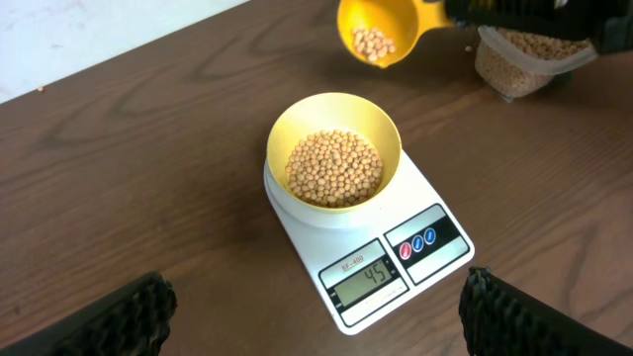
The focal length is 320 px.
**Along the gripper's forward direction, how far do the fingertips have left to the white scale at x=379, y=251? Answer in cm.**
17.5cm

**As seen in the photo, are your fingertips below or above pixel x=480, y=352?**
above

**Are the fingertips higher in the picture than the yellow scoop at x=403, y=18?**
no

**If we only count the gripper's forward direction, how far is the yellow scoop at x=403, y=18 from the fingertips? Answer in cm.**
19.1cm

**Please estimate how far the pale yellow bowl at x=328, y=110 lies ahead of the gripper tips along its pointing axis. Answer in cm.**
24.8cm

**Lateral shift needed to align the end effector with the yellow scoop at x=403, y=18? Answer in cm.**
right: 6.2cm

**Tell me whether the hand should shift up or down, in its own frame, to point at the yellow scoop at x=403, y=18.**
up

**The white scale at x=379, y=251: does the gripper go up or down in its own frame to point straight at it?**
down

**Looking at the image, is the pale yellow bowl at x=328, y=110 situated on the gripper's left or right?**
right

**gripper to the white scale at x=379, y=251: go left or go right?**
right

